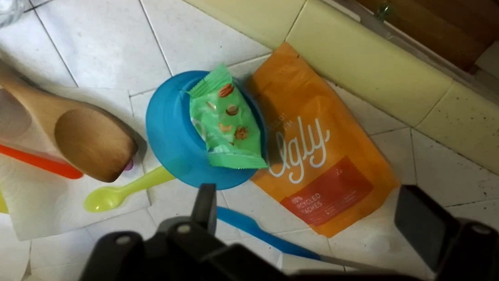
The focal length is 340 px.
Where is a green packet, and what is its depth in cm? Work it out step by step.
Location: (227, 124)
Opposite edges: (205, 77), (245, 169)
Span in pixels = √((245 − 205)² + (169 − 77)²) = 100 px
Physical span ≈ 9.4 cm
Depth = focal length × physical span ÷ span in pixels = 340 × 9.4 ÷ 100 = 32.0 cm
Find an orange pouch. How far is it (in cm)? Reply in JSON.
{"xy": [331, 147], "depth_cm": 32.8}
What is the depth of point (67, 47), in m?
0.347
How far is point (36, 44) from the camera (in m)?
0.351
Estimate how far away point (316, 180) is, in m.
0.340
